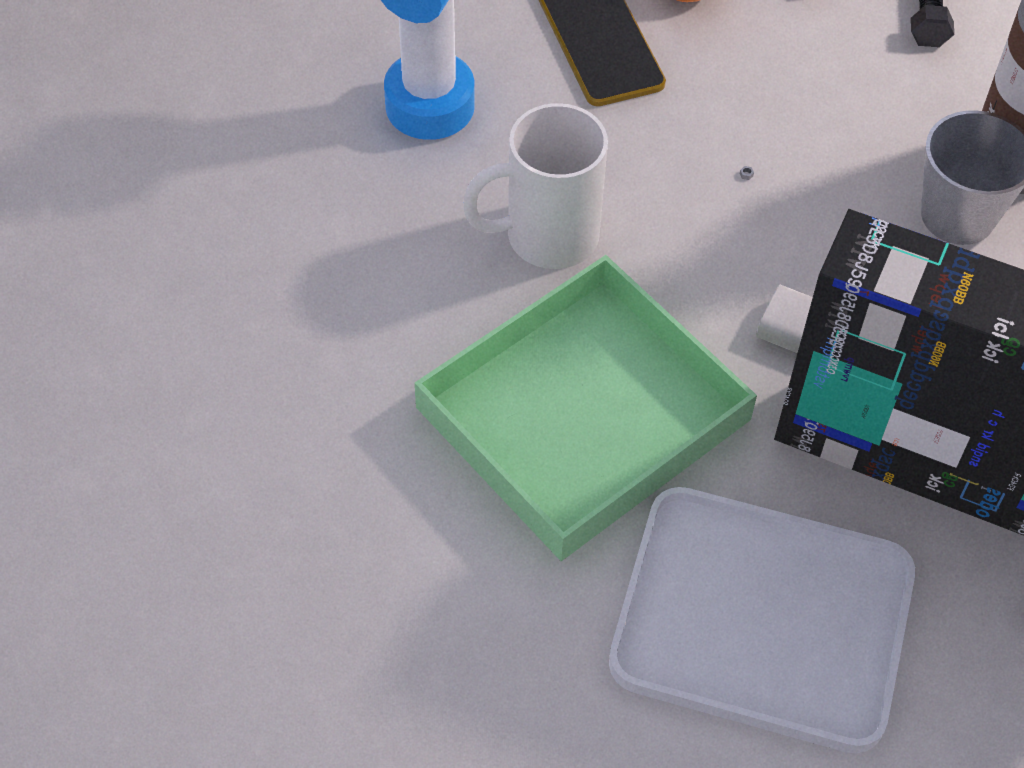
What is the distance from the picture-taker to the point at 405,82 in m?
1.336

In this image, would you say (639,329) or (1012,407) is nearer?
(1012,407)

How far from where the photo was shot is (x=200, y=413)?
1.215 m

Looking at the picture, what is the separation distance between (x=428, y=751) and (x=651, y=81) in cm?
59.5

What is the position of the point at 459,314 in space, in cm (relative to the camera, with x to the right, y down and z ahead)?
(-3.9, -5.2, 126.6)

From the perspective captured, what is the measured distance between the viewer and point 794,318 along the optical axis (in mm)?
1241

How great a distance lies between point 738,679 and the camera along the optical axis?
1105 mm

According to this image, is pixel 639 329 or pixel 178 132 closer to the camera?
pixel 639 329

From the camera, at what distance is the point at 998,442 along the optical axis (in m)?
1.099

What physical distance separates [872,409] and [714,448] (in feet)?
0.411

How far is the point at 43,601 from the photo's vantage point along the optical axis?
113.2 cm

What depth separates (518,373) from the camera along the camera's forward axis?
123.4 centimetres

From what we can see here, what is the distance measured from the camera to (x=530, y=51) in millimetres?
1414

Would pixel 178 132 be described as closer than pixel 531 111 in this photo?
No

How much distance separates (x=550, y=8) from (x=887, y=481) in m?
0.510

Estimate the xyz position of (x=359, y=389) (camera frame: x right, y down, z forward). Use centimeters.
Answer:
(-11.0, 0.4, 122.8)

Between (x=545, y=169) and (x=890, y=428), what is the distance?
33.9 centimetres

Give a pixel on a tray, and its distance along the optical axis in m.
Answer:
(765, 619), 1.128 m
